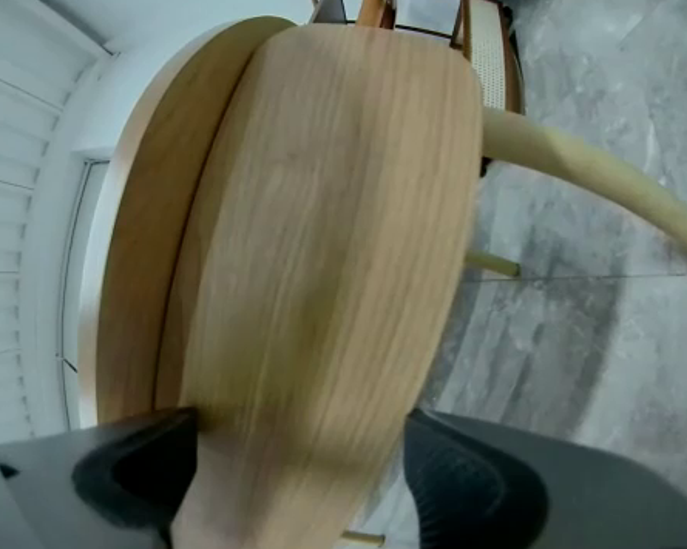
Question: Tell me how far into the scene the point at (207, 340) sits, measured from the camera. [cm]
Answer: 7.2

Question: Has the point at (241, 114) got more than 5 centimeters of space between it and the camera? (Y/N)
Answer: Y.

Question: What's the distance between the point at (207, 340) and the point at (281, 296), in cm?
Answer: 3.3

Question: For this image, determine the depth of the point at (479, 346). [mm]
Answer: 538

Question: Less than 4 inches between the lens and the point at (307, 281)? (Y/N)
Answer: Y.

